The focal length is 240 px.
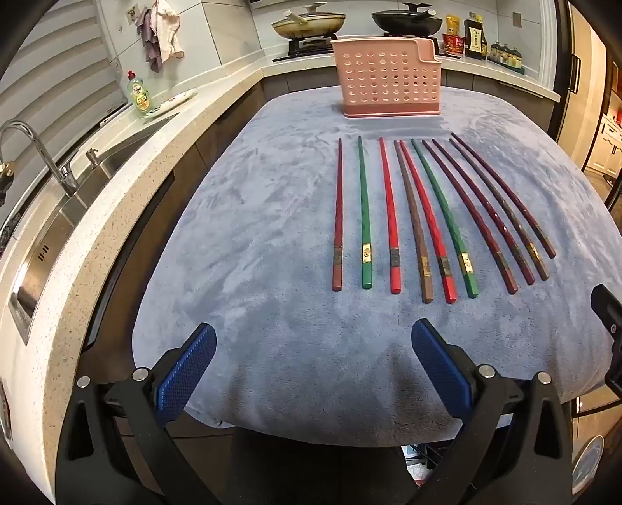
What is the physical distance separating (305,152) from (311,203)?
11.3 centimetres

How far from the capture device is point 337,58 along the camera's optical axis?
291 mm

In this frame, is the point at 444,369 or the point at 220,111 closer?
the point at 444,369

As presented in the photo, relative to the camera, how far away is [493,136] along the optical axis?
28.1cm

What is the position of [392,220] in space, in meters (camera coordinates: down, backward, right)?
(-0.029, -0.211, 0.075)

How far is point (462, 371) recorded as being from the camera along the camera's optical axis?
0.215 feet

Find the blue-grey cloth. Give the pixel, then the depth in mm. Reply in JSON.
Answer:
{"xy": [241, 241], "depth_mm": 236}

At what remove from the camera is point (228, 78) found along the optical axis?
0.64 m

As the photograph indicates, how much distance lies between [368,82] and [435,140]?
0.15 m

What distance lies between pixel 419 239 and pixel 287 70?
31.53 inches

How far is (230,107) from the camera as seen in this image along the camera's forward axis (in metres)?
0.50

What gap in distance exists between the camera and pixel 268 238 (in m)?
0.23

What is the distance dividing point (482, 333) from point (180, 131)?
1.587 feet

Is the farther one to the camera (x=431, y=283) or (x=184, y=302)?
(x=184, y=302)

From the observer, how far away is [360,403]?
0.13 meters

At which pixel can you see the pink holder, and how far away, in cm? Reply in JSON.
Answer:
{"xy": [383, 78], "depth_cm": 30.5}

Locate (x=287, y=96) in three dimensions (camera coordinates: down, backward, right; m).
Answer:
(-0.411, -0.534, -0.064)

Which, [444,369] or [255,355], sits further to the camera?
[255,355]

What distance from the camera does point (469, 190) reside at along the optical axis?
0.22 meters
